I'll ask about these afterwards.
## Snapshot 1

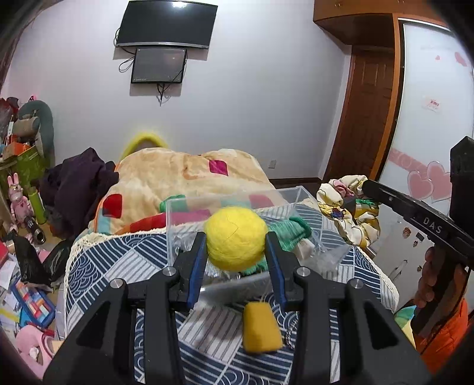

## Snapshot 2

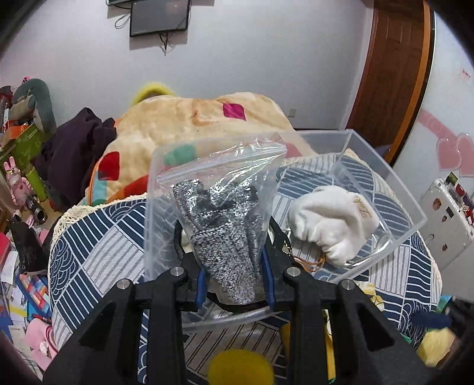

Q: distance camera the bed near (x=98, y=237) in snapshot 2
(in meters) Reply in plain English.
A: The camera sees the bed near (x=98, y=237) in snapshot 2 at a depth of 0.17 m.
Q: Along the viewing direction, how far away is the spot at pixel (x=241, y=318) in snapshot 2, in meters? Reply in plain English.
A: Relative to the camera, the spot at pixel (x=241, y=318) in snapshot 2 sits at a depth of 0.07 m.
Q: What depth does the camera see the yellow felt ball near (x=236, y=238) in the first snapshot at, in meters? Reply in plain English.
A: The camera is separated from the yellow felt ball near (x=236, y=238) in the first snapshot by 0.11 m.
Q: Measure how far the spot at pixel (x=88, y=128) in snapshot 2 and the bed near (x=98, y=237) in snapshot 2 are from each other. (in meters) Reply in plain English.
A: Measured point to point, the spot at pixel (x=88, y=128) in snapshot 2 and the bed near (x=98, y=237) in snapshot 2 are 0.43 m apart.
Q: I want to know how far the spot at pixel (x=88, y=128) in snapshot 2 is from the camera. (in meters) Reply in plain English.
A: Looking through the camera, the spot at pixel (x=88, y=128) in snapshot 2 is about 0.39 m away.
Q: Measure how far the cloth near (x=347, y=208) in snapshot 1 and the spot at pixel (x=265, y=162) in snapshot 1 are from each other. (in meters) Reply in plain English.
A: In the real scene, the cloth near (x=347, y=208) in snapshot 1 and the spot at pixel (x=265, y=162) in snapshot 1 are separated by 1.77 m, point to point.
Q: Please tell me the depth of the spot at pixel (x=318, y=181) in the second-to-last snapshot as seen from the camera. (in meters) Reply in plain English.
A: The distance from the camera to the spot at pixel (x=318, y=181) in the second-to-last snapshot is 2.35 m.
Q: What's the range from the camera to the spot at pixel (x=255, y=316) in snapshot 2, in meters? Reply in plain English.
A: The camera sees the spot at pixel (x=255, y=316) in snapshot 2 at a depth of 0.08 m.
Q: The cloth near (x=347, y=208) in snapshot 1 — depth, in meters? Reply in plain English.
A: The camera's distance to the cloth near (x=347, y=208) in snapshot 1 comes out to 0.15 m.
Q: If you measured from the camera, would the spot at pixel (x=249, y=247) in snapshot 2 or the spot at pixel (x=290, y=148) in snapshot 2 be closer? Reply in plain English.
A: Of the spot at pixel (x=249, y=247) in snapshot 2 and the spot at pixel (x=290, y=148) in snapshot 2, the one in front from the camera's view is the spot at pixel (x=249, y=247) in snapshot 2.
